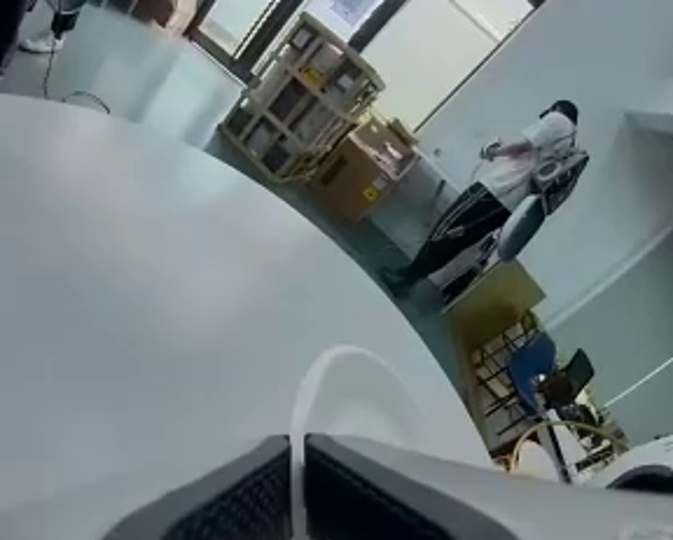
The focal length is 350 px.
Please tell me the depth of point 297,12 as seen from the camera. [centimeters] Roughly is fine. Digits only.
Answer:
293
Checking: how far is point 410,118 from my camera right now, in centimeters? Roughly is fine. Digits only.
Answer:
320
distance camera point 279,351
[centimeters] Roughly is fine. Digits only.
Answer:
20
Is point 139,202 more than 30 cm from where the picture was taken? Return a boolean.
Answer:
false
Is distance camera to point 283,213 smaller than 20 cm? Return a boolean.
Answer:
false
